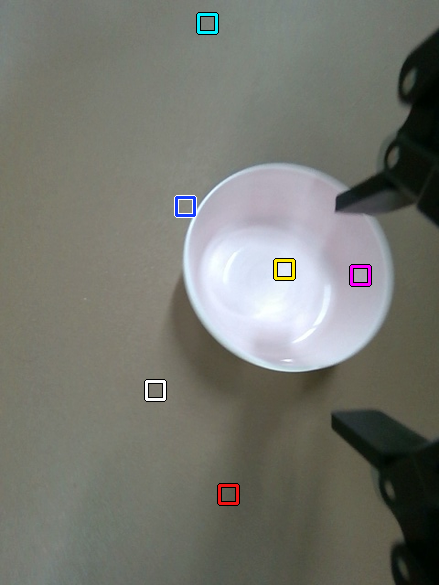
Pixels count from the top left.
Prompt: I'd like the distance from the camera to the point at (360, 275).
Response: Roughly 22.1 centimeters.

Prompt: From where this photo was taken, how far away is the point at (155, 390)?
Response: Roughly 21.4 centimeters.

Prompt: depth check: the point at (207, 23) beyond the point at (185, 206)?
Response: Yes.

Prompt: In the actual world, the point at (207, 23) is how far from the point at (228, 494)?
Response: Roughly 35.3 centimeters.

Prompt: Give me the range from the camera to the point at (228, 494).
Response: Roughly 20.6 centimeters.

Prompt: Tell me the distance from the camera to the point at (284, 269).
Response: Roughly 23.0 centimeters.

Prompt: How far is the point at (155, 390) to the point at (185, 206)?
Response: Roughly 12.5 centimeters.

